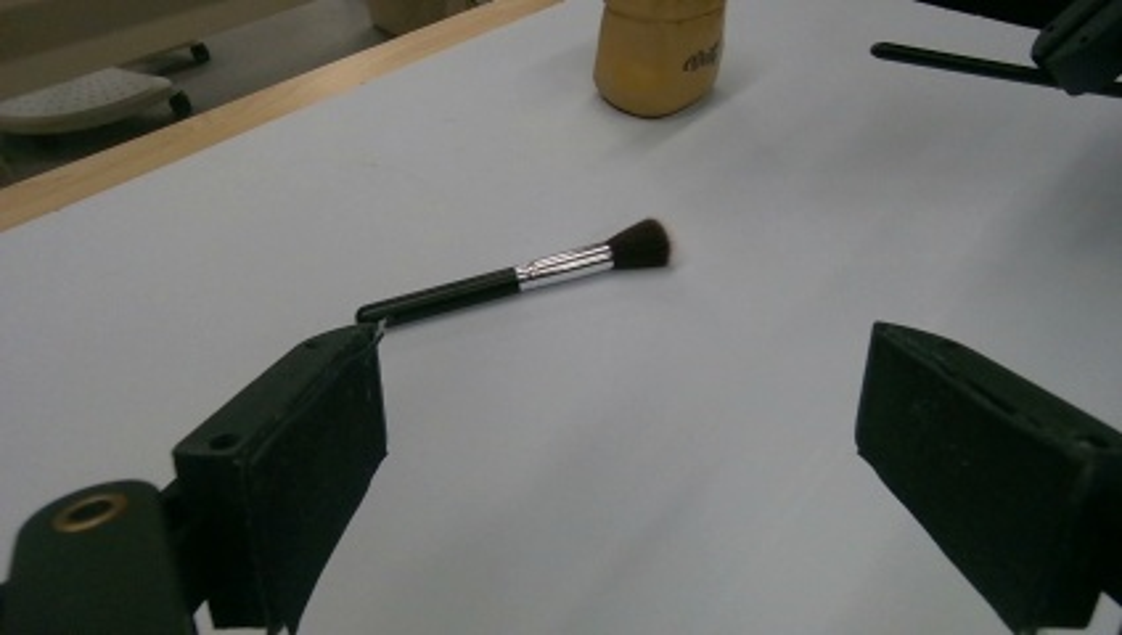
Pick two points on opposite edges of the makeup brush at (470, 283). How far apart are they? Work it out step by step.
Real size ≈ 14.4 cm
Opposite edges: (361, 308), (668, 240)
Size in the image = √((668 - 361)² + (308 - 240)²) = 314 px
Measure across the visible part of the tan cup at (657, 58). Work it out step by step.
Real size ≈ 7.6 cm
Opposite edges: (596, 58), (718, 58)
Size in the image = 718 - 596 = 122 px
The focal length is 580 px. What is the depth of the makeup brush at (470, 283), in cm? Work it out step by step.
Depth = focal length × real size / size in the image = 580 × 14.4 / 314 = 26.6 cm
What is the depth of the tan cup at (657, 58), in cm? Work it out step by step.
Depth = focal length × real size / size in the image = 580 × 7.6 / 122 = 36.1 cm
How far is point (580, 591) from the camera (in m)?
0.182
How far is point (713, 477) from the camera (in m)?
0.206
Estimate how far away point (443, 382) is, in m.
0.238
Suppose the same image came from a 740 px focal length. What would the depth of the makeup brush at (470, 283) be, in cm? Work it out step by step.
Depth = focal length × real size / size in the image = 740 × 14.4 / 314 = 33.9 cm
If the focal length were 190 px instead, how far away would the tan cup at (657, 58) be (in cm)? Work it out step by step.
Depth = focal length × real size / size in the image = 190 × 7.6 / 122 = 11.8 cm
